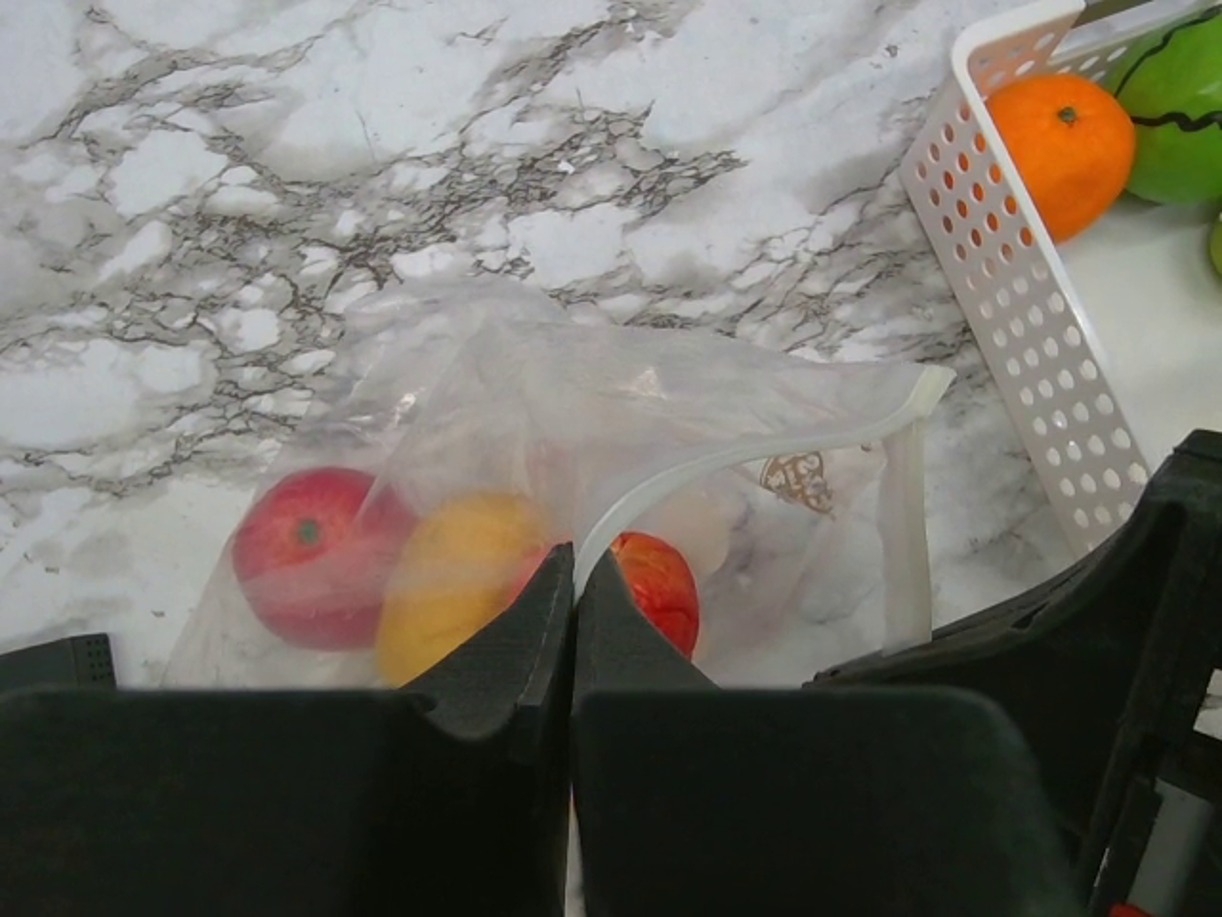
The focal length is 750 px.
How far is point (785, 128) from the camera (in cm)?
38.4
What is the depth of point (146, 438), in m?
0.351
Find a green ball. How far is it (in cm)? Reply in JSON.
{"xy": [1169, 77], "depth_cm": 31.7}
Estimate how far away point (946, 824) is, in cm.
3.0
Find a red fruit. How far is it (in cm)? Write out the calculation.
Position in the image: (316, 558)
Edges: (286, 639), (345, 468)
Apparent size = √((345 - 286)² + (639 - 468)²) = 181 px
True size ≈ 7.4 cm
Depth = focal length × true size / apparent size = 750 × 7.4 / 181 = 30.7 cm
